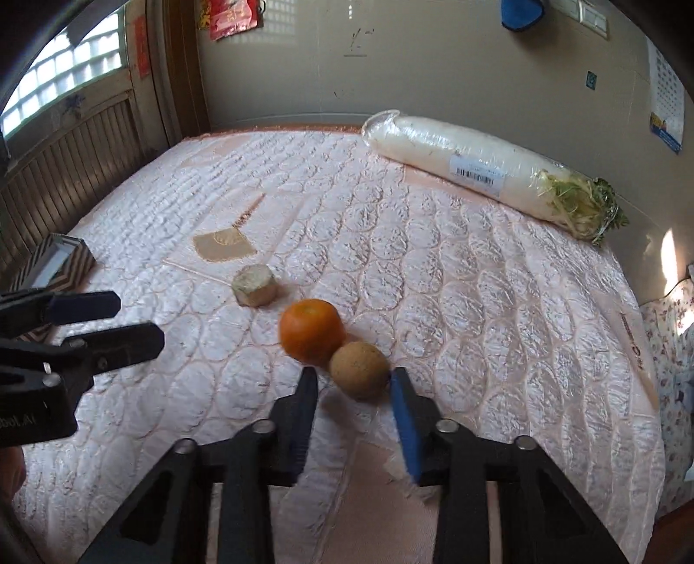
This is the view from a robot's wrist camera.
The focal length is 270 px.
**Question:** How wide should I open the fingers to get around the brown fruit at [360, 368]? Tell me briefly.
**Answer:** 2.7cm or so.

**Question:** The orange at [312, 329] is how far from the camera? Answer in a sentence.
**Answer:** I'd say 12.5cm.

